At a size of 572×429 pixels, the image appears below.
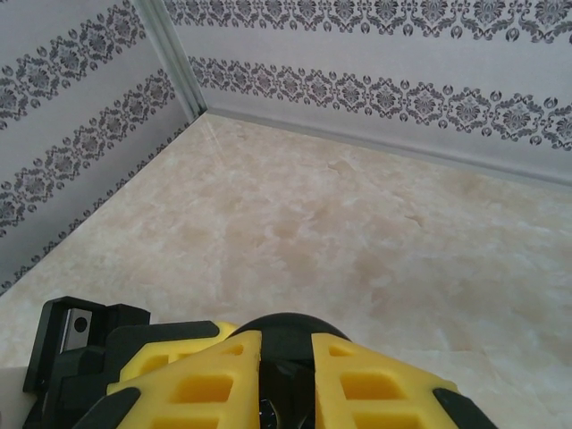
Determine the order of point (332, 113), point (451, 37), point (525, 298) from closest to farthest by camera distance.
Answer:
1. point (525, 298)
2. point (451, 37)
3. point (332, 113)

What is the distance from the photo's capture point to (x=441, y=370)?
0.350 meters

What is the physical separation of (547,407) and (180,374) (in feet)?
1.241

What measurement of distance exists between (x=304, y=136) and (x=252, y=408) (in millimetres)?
608

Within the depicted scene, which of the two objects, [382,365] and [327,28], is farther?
[327,28]

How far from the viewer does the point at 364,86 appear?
549mm

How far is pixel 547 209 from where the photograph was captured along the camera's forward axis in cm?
44.0

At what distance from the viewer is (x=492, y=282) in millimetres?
395

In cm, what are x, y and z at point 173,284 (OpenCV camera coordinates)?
(-15.7, 9.3, 48.9)

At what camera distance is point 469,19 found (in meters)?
0.405

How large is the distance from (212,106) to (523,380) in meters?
0.743

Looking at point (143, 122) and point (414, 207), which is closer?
point (414, 207)

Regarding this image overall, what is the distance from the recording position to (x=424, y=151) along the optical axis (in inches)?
22.16

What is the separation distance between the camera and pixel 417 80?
493 mm

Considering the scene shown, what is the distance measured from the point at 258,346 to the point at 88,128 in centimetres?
70.0

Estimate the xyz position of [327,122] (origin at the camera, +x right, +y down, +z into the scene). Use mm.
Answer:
(76, -175, 647)

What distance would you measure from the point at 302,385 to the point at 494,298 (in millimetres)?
376

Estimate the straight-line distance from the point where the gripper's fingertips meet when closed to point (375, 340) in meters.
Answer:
0.320

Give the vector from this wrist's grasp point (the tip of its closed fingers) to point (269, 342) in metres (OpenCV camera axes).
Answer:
(-0.005, -0.001, 0.003)

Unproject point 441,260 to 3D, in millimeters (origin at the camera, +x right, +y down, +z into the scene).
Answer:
(189, 51, 426)

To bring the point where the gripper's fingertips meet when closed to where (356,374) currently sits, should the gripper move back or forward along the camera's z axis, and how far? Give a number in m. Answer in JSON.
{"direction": "back", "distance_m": 0.023}

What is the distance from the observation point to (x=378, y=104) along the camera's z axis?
559 mm

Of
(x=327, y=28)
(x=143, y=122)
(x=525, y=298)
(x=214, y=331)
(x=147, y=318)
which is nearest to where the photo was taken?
(x=214, y=331)

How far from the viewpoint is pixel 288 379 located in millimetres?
86

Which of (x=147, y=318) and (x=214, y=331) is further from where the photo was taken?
(x=147, y=318)

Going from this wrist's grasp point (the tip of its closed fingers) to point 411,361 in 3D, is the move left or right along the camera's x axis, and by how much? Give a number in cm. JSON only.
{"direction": "right", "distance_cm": 12.9}

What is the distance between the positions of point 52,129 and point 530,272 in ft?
2.430
